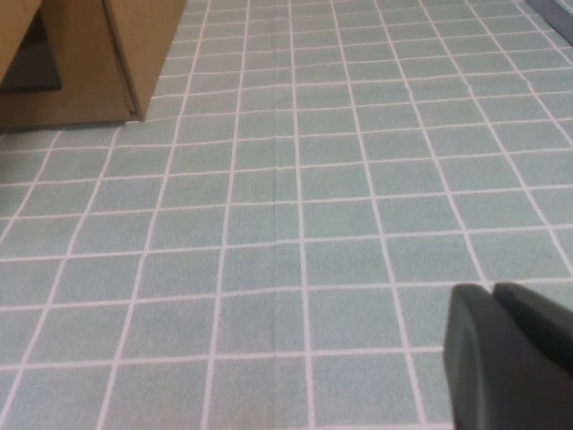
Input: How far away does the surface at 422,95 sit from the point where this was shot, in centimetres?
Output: 43.4 centimetres
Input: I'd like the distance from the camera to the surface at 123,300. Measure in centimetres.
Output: 29.2 centimetres
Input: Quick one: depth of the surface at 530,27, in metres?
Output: 0.515 metres
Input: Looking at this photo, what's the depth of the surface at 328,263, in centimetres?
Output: 30.2 centimetres
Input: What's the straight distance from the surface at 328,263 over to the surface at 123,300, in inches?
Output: 4.5 inches
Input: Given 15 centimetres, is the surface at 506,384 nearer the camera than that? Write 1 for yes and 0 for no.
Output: 1
